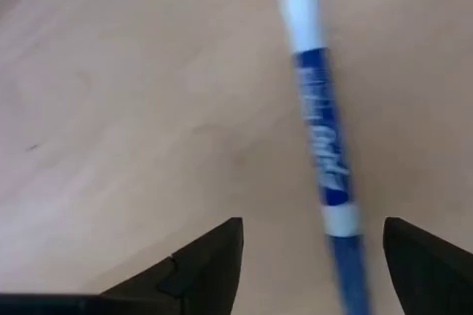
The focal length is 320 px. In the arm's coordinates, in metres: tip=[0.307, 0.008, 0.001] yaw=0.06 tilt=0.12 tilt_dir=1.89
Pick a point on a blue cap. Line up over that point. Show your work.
Blue cap: pixel (353, 289)
Spot straight below the gripper: (302, 220)
Gap right in the picture ≈ 0.018 m
Gap up in the picture ≈ -0.023 m
Picture right, in the arm's axes = (cos(yaw), sin(yaw)) = (cos(0.06), sin(0.06)) = (0.998, 0.060)
Picture up, in the arm's axes = (-sin(yaw), cos(yaw)) = (-0.060, 0.998)
Move = gap right × picture right + gap up × picture up = 0.018 × (0.998, 0.060) + (-0.023) × (-0.060, 0.998) = (0.019, -0.022) m
New position = tip + move = (0.307, 0.008) + (0.019, -0.022) = (0.326, -0.014) m
Distance to move = √(0.019² + (-0.022)²) = 0.029 m
Lined up before the move (within 0.02 m)? 0.029 ≥ 0.02, so no
